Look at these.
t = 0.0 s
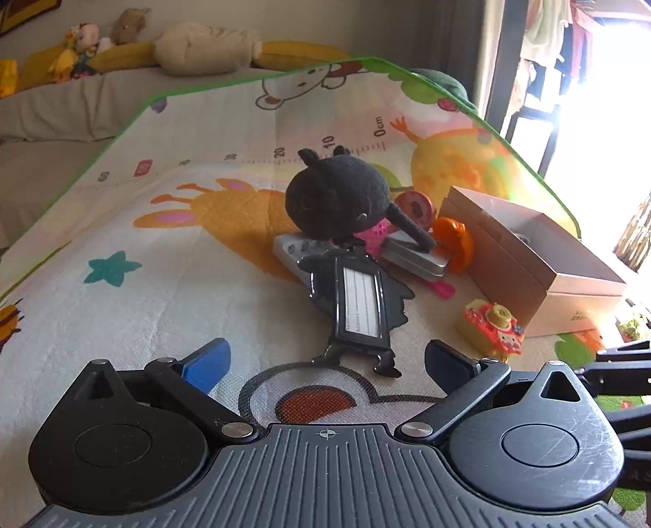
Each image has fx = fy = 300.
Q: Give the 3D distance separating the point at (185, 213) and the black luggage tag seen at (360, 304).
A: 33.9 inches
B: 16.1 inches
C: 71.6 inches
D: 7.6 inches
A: D
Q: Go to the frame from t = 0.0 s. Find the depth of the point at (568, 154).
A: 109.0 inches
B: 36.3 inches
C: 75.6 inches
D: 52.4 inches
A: C
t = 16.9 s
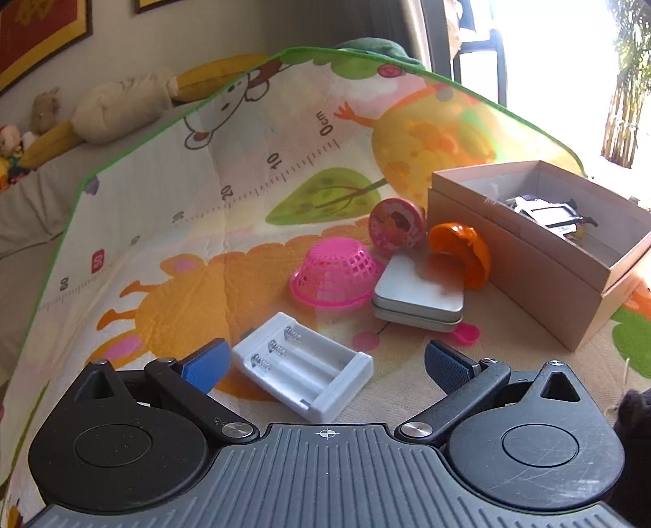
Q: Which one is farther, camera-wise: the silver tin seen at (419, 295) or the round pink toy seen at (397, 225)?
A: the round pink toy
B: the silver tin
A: A
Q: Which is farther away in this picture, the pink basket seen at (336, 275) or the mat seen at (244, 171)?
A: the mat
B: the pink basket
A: A
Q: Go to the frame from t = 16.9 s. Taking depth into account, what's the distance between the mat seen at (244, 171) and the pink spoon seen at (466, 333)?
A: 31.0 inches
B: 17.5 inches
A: B
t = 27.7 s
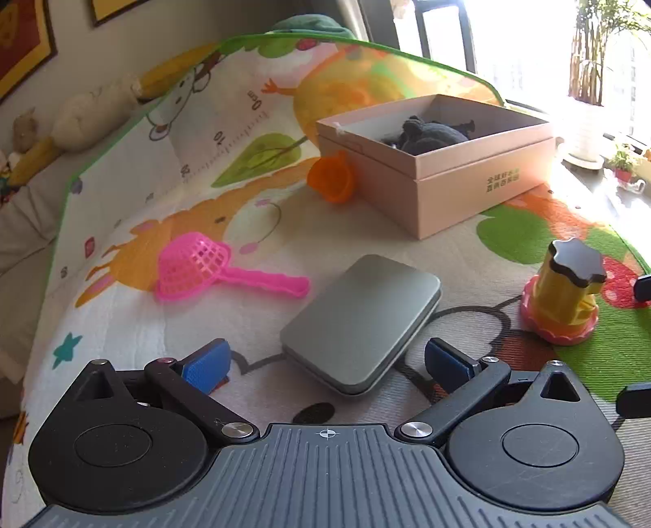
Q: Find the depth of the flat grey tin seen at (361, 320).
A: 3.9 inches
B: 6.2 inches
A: B
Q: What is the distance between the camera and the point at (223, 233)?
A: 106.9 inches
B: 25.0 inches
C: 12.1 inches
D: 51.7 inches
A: C
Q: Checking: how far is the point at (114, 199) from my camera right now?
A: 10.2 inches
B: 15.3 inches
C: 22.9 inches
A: C
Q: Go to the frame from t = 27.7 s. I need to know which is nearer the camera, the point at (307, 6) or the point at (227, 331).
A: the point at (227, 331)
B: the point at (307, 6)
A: A
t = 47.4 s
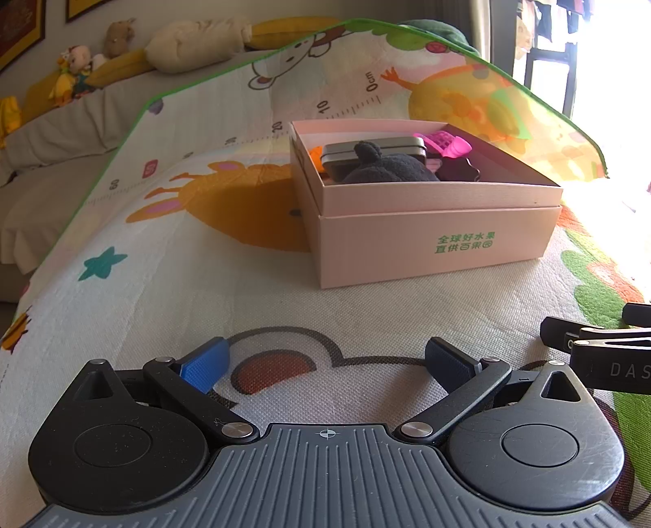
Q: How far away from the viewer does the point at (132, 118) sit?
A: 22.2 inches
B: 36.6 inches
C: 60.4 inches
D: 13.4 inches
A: B
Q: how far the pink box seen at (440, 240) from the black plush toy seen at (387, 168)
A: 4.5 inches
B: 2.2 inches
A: B
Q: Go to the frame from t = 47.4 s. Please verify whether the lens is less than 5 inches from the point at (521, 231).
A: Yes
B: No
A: B
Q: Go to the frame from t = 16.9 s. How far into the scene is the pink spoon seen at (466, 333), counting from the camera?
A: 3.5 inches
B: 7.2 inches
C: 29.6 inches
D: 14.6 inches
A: B
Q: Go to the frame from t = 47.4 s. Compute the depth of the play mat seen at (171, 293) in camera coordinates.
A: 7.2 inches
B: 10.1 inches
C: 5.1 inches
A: A
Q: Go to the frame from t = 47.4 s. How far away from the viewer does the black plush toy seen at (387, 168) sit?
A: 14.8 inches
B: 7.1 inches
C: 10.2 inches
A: B
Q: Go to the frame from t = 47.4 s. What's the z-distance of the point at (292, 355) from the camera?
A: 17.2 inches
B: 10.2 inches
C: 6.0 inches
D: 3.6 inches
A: C
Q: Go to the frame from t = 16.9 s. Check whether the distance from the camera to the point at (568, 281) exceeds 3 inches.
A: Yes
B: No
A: A
